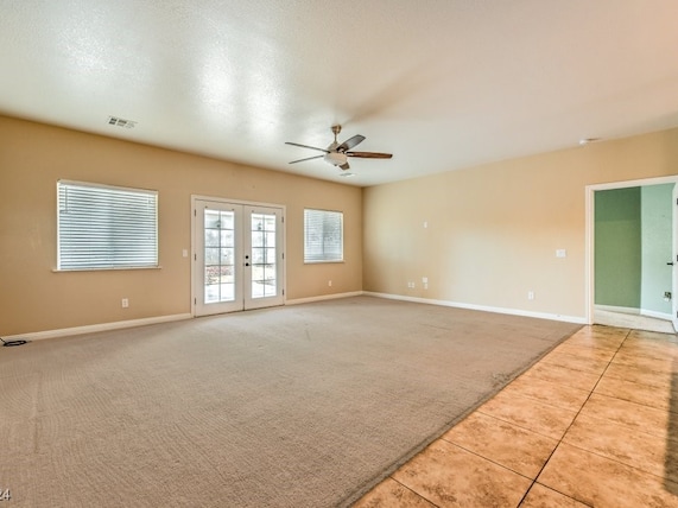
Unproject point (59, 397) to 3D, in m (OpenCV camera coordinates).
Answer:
(-2.26, 1.16, 2.58)

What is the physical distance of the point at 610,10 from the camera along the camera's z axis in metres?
2.38

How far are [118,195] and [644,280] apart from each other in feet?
29.5

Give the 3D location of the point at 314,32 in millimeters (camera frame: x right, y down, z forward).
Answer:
(-193, -1683, 2515)

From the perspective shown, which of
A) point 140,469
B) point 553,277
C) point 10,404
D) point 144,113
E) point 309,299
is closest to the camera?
point 140,469

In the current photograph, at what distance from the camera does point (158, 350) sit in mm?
3796

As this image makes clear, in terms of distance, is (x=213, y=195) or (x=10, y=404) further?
(x=213, y=195)

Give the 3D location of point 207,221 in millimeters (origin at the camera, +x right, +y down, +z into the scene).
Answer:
(-2364, -585, 5827)

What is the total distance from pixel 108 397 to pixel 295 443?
66.8 inches

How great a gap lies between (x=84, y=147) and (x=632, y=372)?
6992 millimetres

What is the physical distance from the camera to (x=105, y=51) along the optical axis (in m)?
2.66

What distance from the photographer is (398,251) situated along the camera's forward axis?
795cm

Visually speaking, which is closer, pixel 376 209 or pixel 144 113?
pixel 144 113

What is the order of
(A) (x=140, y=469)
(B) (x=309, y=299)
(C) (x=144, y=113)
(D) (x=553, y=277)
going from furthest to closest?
(B) (x=309, y=299) → (D) (x=553, y=277) → (C) (x=144, y=113) → (A) (x=140, y=469)

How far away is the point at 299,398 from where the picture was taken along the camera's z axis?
2646 mm

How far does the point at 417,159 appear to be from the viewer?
6137 mm

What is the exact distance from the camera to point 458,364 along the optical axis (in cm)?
345

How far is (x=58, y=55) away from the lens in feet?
8.88

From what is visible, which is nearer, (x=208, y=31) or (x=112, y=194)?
(x=208, y=31)

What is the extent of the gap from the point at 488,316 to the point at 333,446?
4.72 metres

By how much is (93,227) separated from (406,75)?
4.57m

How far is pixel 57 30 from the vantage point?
94.7 inches

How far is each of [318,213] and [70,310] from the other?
496cm
